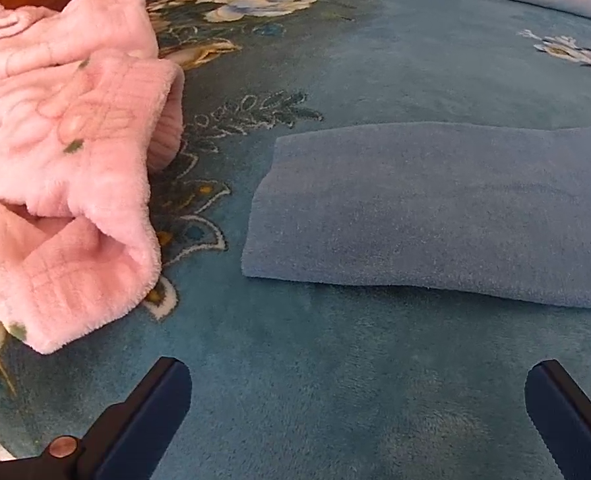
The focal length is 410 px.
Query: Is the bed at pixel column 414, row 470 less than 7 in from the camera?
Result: yes
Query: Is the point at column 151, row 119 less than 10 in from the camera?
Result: yes
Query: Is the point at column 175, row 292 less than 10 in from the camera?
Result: yes
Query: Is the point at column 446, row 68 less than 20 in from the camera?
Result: yes
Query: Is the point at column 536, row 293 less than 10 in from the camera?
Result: yes
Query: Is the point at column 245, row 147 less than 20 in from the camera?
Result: yes
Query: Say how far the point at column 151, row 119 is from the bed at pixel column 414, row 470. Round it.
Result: approx 8 in
